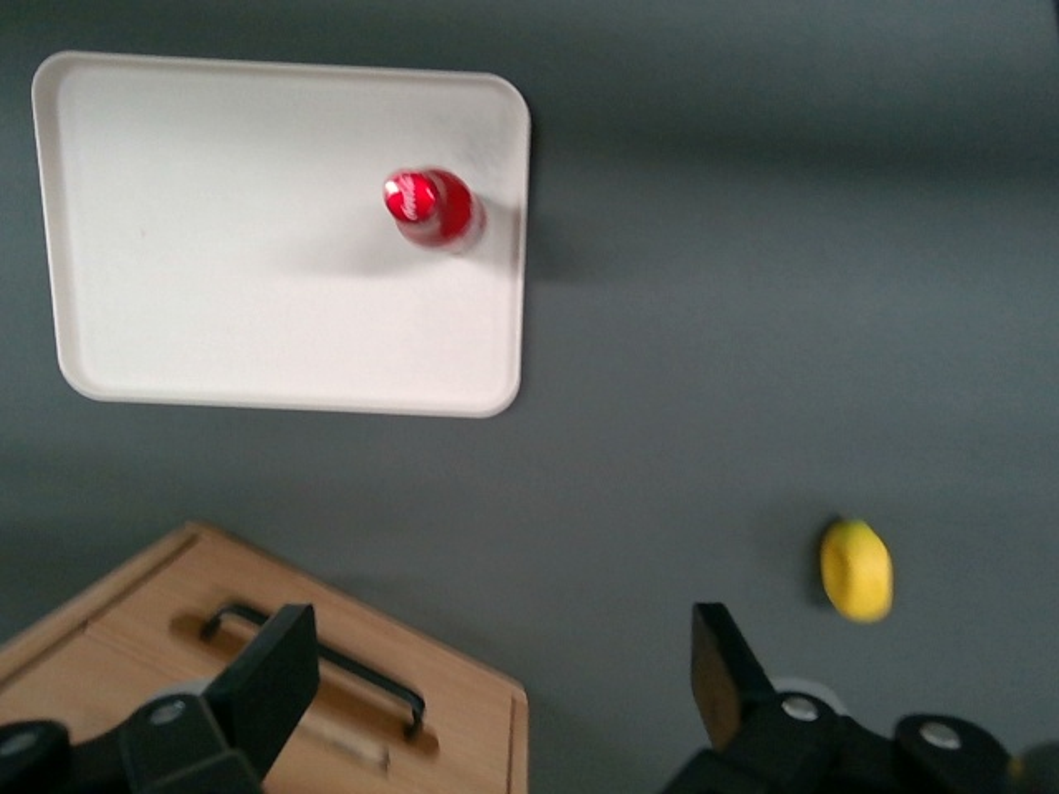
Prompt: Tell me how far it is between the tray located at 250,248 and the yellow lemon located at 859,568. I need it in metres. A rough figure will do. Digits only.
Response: 0.56

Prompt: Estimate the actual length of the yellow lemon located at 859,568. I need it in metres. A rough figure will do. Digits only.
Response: 0.09

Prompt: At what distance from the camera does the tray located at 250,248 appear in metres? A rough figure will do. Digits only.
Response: 0.51

